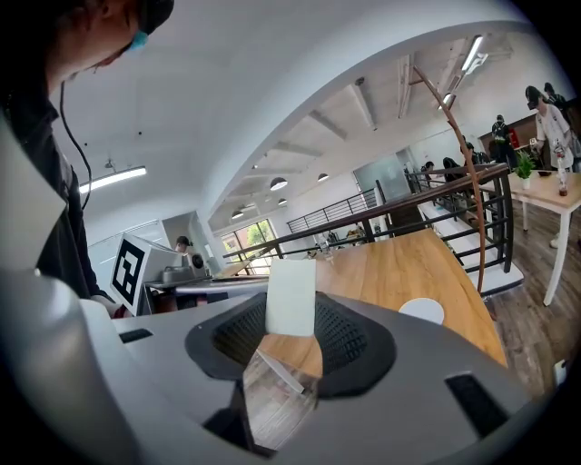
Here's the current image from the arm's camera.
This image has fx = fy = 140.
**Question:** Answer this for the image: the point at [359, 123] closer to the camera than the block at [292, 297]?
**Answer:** no

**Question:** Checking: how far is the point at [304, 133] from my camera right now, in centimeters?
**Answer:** 403.7 cm

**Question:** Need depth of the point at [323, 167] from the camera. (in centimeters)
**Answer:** 628.3 cm

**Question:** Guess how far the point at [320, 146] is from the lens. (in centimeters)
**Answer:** 520.8 cm

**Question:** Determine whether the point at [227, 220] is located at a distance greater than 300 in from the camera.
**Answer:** no

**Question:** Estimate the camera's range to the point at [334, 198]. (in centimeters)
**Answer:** 640.9 cm

